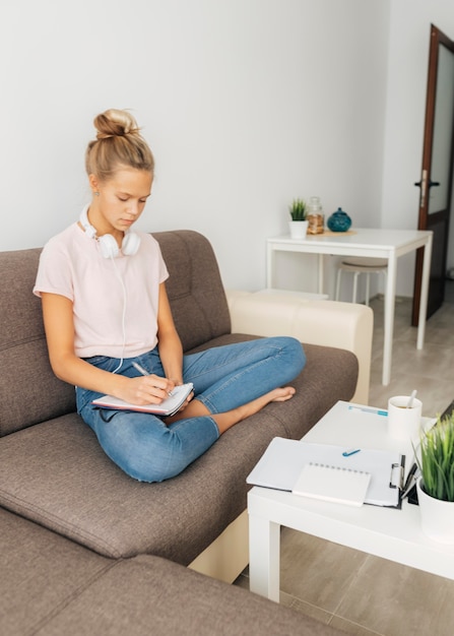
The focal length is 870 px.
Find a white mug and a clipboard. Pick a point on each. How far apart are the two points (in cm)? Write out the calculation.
White mug: pixel (404, 418), depth ≈ 187.0 cm
Clipboard: pixel (305, 453), depth ≈ 180.2 cm
Difference across the image ≈ 23.1 cm
Depth difference = 187.0 − 180.2 = 6.8 cm
Distance = √(difference across the image² + depth difference²) = √(23.1² + 6.8²) = 24.1 cm
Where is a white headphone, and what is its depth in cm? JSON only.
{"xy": [110, 240], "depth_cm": 201.7}
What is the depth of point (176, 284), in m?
2.543
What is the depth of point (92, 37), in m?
2.419
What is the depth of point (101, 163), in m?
1.979
